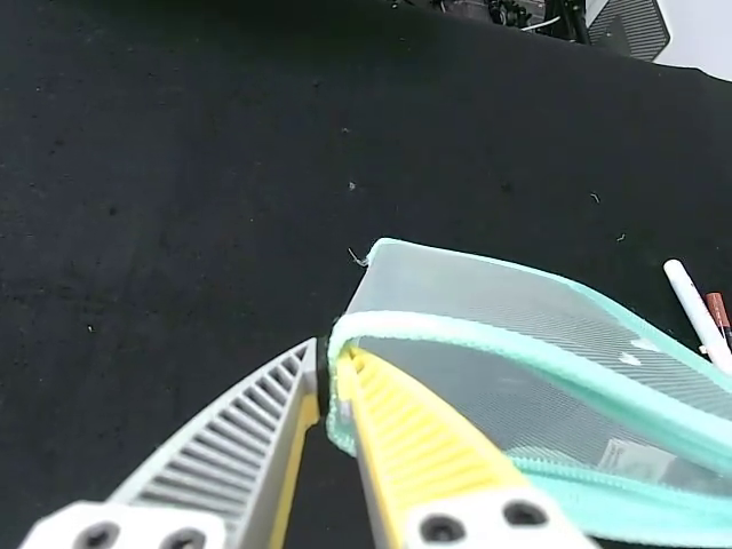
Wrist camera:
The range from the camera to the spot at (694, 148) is 39 centimetres.
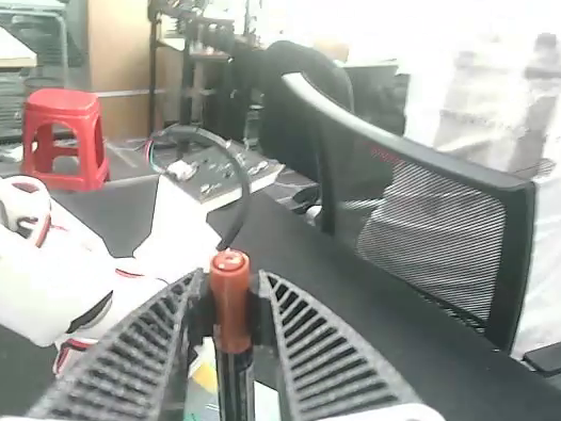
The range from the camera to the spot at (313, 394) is 9 centimetres.
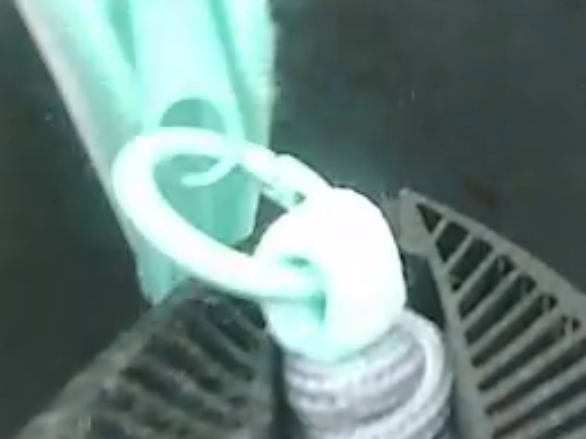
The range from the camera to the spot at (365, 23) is 33 centimetres.
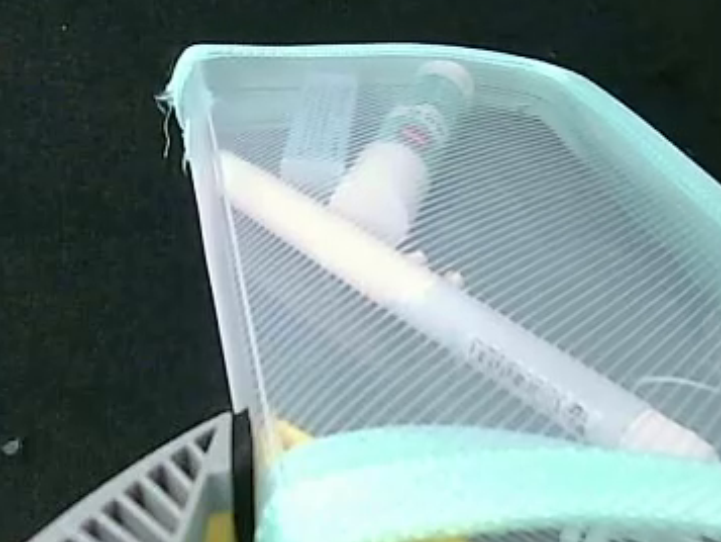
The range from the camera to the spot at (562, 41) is 32 centimetres.
